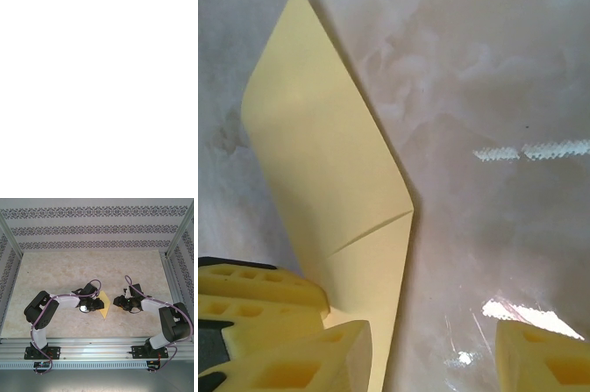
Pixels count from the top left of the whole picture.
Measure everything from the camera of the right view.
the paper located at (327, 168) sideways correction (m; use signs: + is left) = 0.05
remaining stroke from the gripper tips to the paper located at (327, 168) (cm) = 9
